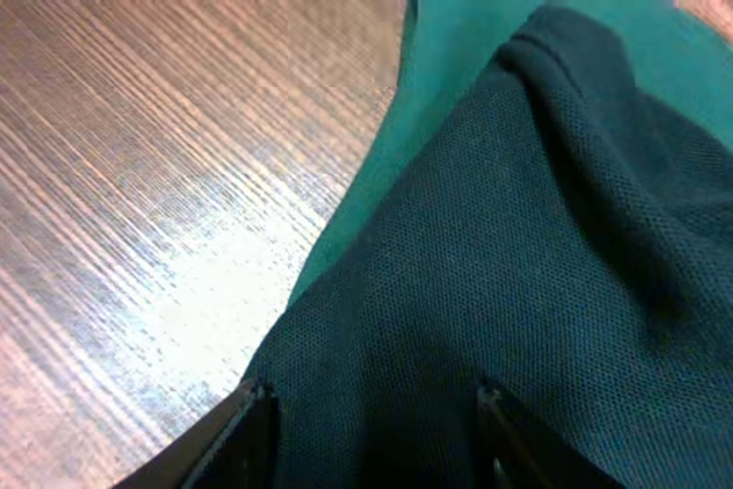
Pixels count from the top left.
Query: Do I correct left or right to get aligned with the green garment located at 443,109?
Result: Easy: right.
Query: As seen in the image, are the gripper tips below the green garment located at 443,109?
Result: Yes.
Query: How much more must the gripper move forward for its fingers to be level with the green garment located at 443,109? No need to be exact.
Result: Looks like 8 cm.
